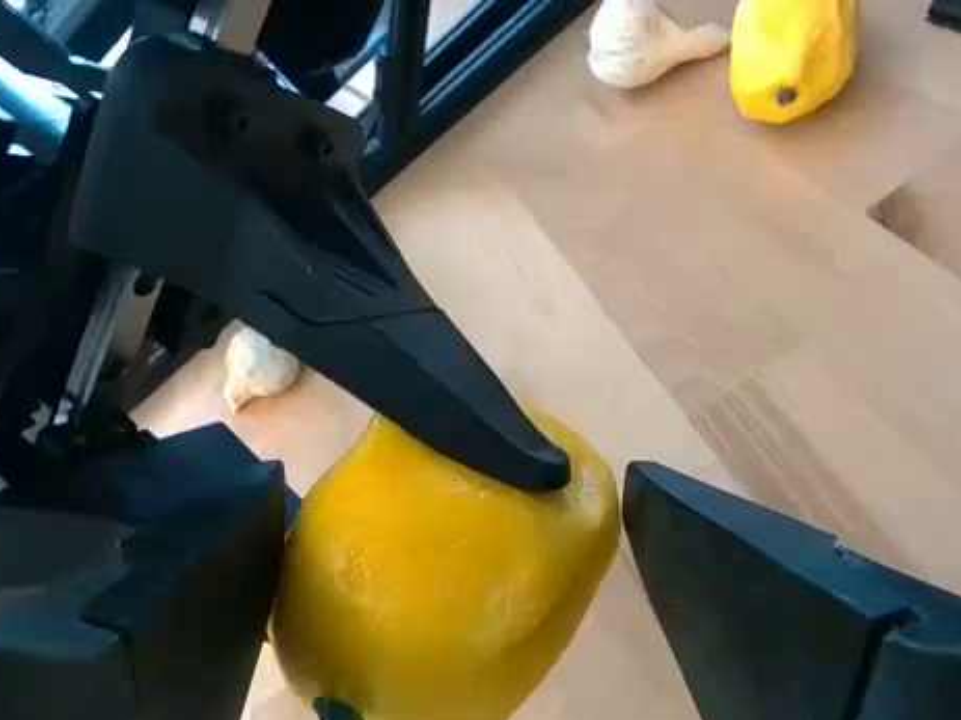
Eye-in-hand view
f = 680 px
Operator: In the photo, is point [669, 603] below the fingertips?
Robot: Yes
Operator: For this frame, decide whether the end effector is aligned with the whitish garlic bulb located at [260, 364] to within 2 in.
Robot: No
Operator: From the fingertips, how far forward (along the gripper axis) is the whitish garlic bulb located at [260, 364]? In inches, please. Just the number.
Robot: 11.1
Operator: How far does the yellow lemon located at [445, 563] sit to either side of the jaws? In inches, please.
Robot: left 0.2
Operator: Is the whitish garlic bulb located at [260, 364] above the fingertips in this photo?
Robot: Yes
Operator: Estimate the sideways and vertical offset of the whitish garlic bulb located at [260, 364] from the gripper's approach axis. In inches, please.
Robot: left 3.9, down 2.9
